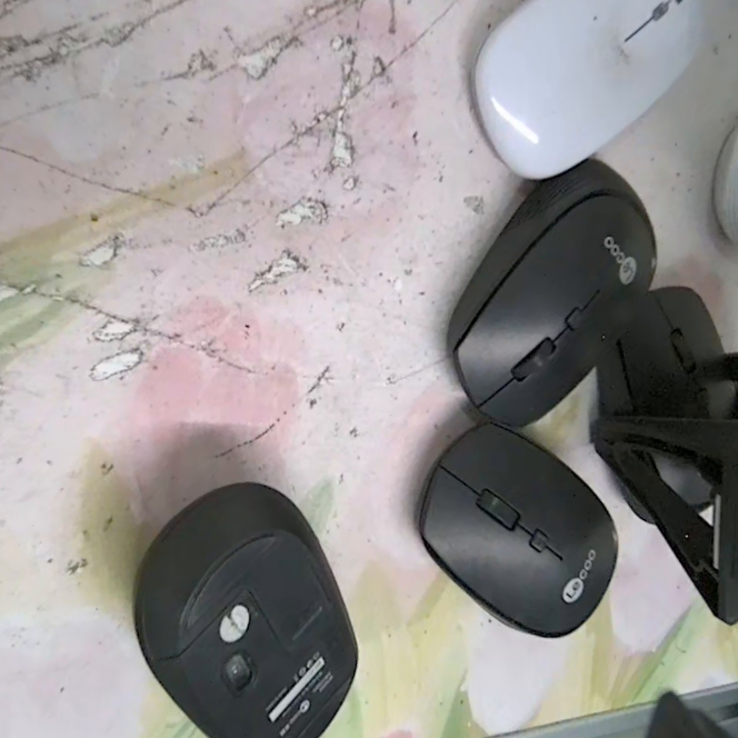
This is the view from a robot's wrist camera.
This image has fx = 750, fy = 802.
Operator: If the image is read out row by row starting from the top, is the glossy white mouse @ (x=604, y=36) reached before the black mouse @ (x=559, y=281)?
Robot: yes
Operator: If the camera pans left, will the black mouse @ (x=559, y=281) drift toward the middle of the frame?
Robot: no
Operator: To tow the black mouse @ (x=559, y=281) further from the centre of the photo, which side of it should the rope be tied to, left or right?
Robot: right
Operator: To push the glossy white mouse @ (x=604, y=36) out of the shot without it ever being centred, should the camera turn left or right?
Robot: left
